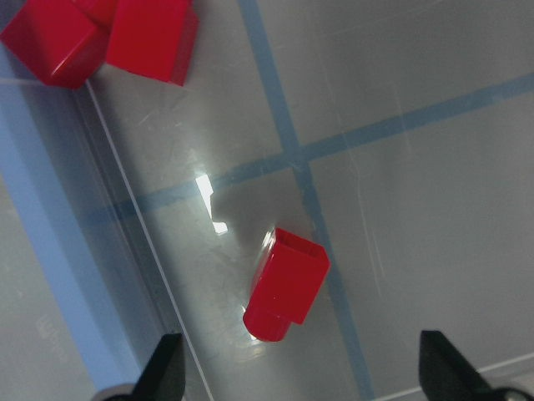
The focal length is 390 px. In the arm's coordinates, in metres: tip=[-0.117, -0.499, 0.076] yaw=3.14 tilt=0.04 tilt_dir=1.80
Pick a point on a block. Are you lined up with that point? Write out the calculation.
Block: pixel (288, 288)
Where the gripper would land: (292, 298)
Gap right in the image ≈ -0.003 m
Gap up in the image ≈ 0.005 m
Image right, in the arm's axes = (cos(yaw), sin(yaw)) = (cos(3.14), sin(3.14)) = (-1.000, 0.002)
Image up, in the arm's axes = (-sin(yaw), cos(yaw)) = (-0.002, -1.000)
Move = gap right × image right + gap up × image up = -0.003 × (-1.000, 0.002) + 0.005 × (-0.002, -1.000) = (0.003, -0.005) m
Goal = tip + move = (-0.117, -0.499) + (0.003, -0.005) = (-0.114, -0.504) m
Length of the move = √(0.003² + (-0.005)²) = 0.006 m
Lined up (within 0.02 m)? 0.006 < 0.02, so yes
